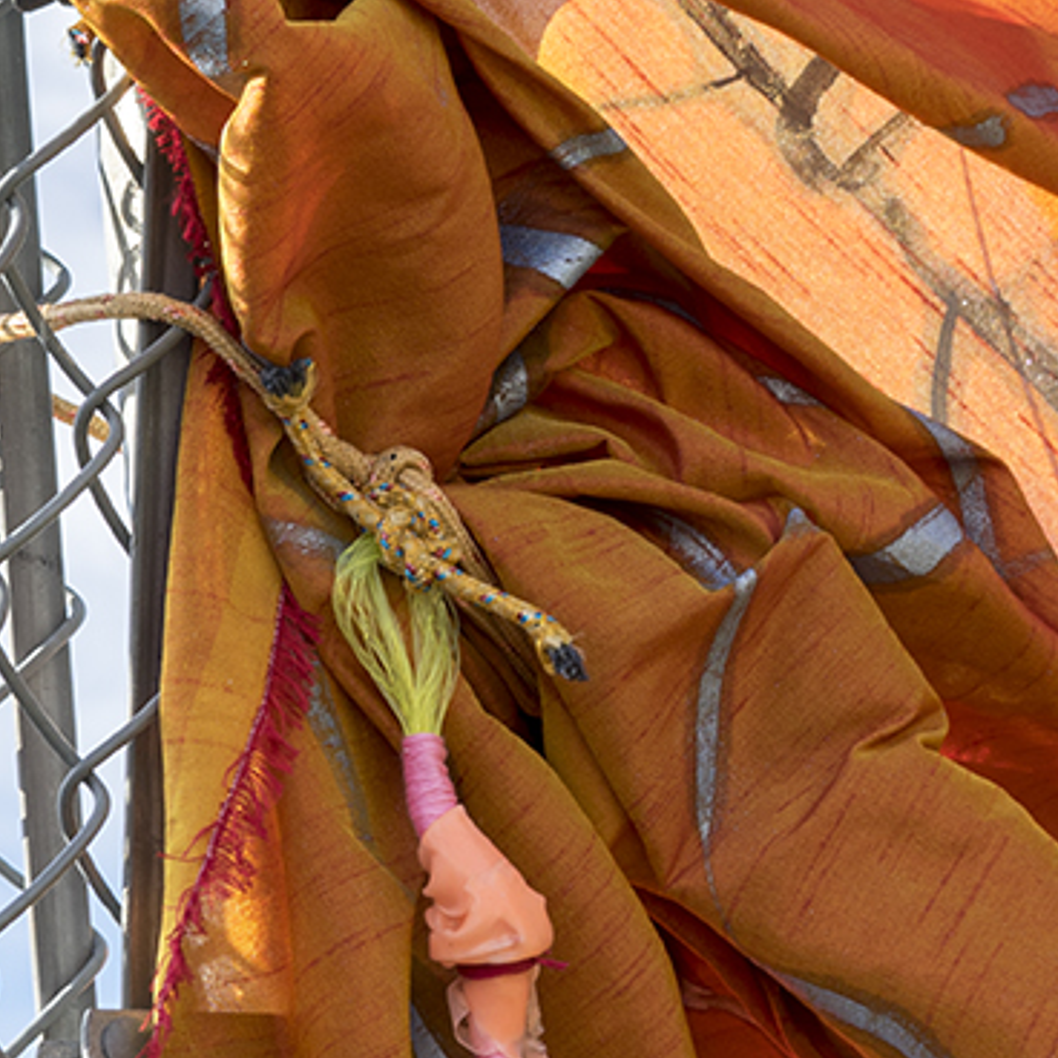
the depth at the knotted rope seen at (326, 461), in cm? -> 110.8
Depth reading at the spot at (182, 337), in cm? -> 113.2
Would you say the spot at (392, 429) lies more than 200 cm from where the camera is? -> No
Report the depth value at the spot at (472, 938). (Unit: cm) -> 109.1
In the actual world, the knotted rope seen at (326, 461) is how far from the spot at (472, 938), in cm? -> 10.7
